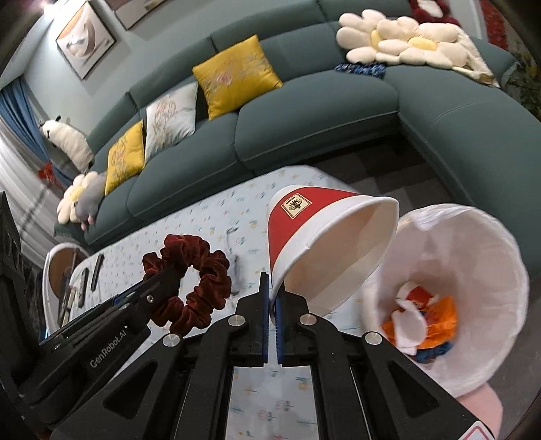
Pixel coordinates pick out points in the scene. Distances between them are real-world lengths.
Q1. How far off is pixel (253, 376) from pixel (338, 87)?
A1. About 37.3 inches.

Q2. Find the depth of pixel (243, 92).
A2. About 35.6 inches.

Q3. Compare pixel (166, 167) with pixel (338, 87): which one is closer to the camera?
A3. Pixel (338, 87).

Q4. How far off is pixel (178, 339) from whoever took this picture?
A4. About 2.6 inches.

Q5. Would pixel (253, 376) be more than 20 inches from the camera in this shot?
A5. Nope.

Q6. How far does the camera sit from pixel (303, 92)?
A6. About 29.6 inches.

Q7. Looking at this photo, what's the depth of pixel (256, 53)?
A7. About 32.8 inches.

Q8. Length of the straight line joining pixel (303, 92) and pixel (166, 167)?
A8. About 28.5 inches.

